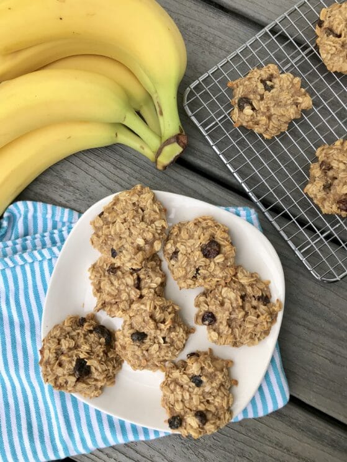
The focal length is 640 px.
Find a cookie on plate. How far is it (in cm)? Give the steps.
Position in the image: (197, 394)
Endpoints: (192, 436), (204, 351)
Size in pixels = √((204 − 192)² + (436 − 351)²) = 86 px
Real size ≈ 7.0 cm
Distance from the camera = focal length × real size ÷ size in pixels = 640 × 7.0 ÷ 86 = 52.1 cm
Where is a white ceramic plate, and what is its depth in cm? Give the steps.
Position in the image: (146, 384)
Endpoints: (43, 312), (282, 312)
Size in pixels = 282 − 43 = 239 px
Real size ≈ 20.5 cm
Distance from the camera = focal length × real size ÷ size in pixels = 640 × 20.5 ÷ 239 = 54.9 cm
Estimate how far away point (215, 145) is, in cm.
58.3
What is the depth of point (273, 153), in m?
0.580
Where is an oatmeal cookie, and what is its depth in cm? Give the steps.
Position in the image: (238, 310)
Endpoints: (197, 324), (279, 300)
Size in pixels = √((279 − 197)² + (324 − 300)²) = 85 px
Real size ≈ 7.1 cm
Distance from the camera = focal length × real size ÷ size in pixels = 640 × 7.1 ÷ 85 = 53.5 cm
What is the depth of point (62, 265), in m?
0.552
